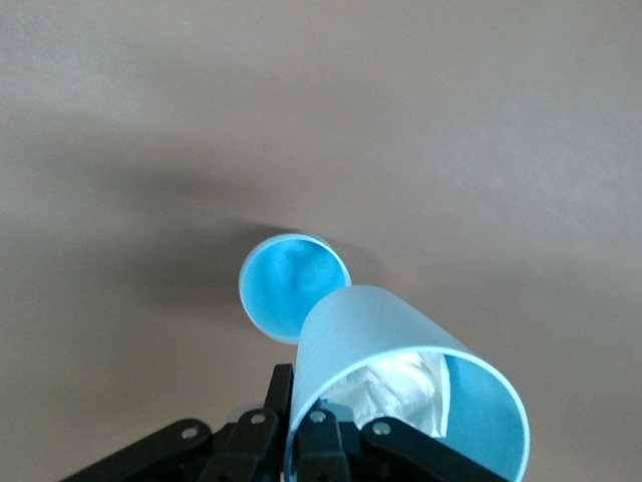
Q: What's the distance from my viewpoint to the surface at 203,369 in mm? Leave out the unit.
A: 367
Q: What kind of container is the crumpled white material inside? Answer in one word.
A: Cup
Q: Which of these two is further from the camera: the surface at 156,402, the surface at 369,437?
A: surface at 156,402
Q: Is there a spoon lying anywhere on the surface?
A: No, there is no spoon in view.
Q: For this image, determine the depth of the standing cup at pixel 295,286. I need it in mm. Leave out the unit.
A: 341
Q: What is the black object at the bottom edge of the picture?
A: A robot gripper
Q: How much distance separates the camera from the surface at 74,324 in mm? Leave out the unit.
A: 366
